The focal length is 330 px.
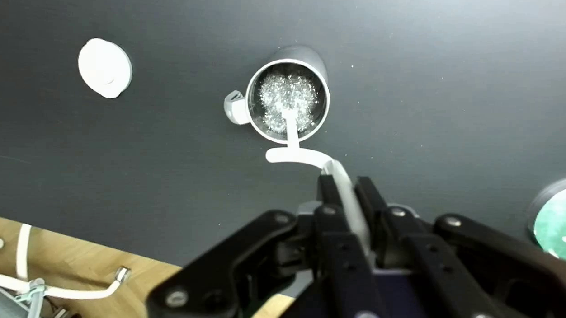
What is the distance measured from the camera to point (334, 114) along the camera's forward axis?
1.852ft

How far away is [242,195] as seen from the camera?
24.97 inches

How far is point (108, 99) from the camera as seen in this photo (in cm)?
58.7

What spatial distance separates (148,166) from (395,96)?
0.461 m

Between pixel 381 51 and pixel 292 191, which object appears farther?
pixel 292 191

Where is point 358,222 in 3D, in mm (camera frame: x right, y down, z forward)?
(32, 27, 138)

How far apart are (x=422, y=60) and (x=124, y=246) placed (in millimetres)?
671

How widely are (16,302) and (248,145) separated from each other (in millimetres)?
1236

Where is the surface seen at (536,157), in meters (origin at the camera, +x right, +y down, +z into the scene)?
(0.434, -0.002, 0.565)

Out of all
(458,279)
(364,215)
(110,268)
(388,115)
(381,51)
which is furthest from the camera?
(110,268)

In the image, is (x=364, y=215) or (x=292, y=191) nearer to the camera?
(x=364, y=215)

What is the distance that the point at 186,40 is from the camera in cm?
54.1

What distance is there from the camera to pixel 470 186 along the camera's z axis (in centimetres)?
59.3

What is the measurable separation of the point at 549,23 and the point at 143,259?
5.518 feet

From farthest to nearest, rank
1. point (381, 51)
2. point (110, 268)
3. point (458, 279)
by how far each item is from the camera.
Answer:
point (110, 268), point (381, 51), point (458, 279)

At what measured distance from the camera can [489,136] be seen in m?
0.558

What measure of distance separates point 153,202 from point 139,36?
1.004ft

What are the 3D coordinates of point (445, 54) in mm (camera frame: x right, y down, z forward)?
(254, -164, 518)

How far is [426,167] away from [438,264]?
0.540 metres

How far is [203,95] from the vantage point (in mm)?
571

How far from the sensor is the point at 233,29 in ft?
1.736

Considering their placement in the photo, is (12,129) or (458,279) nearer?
(458,279)

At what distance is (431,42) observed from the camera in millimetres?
513
